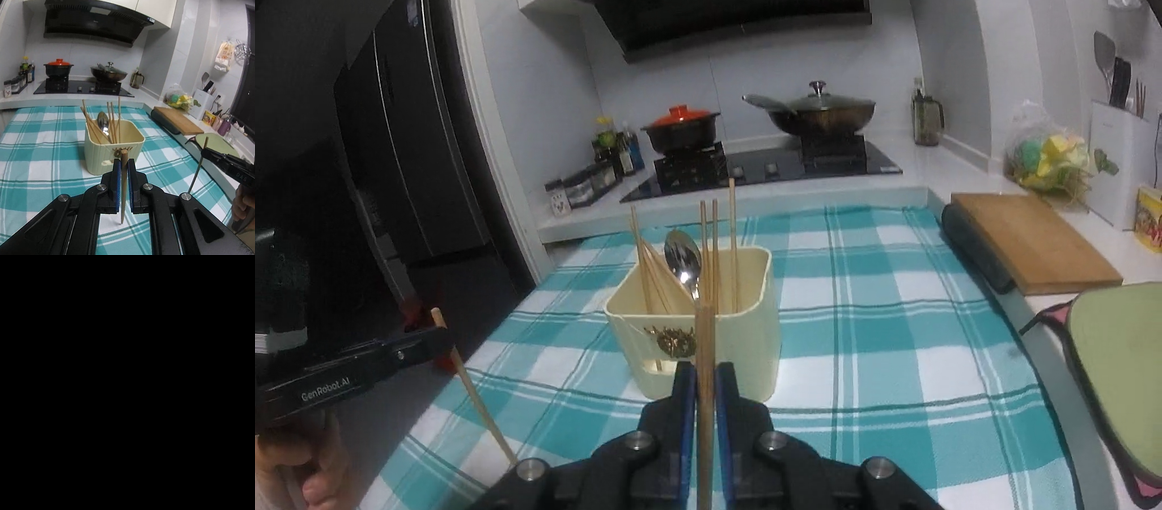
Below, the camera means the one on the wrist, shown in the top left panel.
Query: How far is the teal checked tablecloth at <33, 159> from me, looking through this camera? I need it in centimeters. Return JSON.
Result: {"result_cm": 31.4}
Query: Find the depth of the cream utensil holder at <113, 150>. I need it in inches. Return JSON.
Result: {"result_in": 12.4}
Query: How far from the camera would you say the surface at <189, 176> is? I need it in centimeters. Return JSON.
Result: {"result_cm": 42.9}
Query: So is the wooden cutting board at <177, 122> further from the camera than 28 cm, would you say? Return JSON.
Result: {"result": true}
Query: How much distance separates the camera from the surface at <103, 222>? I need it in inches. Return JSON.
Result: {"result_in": 9.0}
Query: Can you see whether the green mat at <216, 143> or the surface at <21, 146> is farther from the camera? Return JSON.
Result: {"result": "green mat at <216, 143>"}
